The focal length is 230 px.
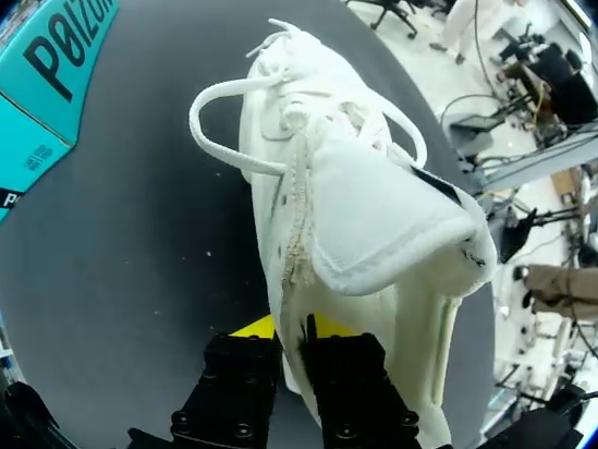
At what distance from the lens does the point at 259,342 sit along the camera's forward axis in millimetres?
80

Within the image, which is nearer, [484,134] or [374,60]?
[374,60]

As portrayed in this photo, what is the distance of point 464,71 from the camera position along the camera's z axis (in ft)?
4.554

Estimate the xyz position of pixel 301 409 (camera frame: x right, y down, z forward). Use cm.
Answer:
(0.2, 15.5, 14.8)

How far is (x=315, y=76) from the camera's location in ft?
0.345

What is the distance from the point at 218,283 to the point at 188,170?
3.57 inches

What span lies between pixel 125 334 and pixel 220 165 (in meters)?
0.165

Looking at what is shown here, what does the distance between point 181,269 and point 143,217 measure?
5.4 centimetres

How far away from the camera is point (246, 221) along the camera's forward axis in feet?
0.541

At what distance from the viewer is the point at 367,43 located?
0.710 feet

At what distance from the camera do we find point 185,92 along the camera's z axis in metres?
0.173

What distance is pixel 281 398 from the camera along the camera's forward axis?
148 millimetres

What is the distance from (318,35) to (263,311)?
11.68 inches

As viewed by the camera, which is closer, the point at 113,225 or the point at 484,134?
the point at 113,225

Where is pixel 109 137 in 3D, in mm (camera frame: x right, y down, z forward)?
(-185, -85, 156)

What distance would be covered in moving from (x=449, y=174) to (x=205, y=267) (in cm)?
24.5

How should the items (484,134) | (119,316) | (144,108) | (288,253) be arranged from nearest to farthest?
(288,253)
(119,316)
(144,108)
(484,134)

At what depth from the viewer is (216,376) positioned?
0.065 metres

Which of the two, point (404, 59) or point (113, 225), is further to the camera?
point (404, 59)

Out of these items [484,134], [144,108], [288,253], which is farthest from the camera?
[484,134]

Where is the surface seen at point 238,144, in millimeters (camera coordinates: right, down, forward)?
(-49, -64, 172)

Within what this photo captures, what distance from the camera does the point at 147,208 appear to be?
0.155m

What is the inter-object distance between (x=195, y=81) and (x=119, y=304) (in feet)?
0.705
